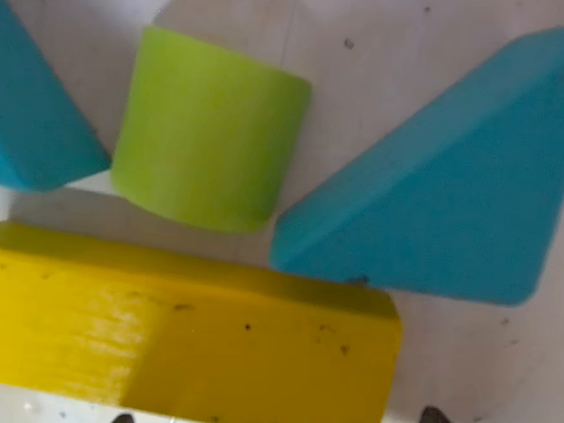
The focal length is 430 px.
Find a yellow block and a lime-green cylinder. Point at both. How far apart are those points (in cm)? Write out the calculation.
Yellow block: at (232, 345), depth ≈ 8.7 cm
Lime-green cylinder: at (215, 111), depth ≈ 7.7 cm
Offset in the image plane ≈ 4.2 cm
Depth offset = 8.7 − 7.7 = 1.0 cm
Distance = √(offset in the image plane² + depth offset²) = √(4.2² + 1.0²) = 4.3 cm
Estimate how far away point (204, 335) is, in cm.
8.7
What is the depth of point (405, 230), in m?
0.065
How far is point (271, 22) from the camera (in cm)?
8.8
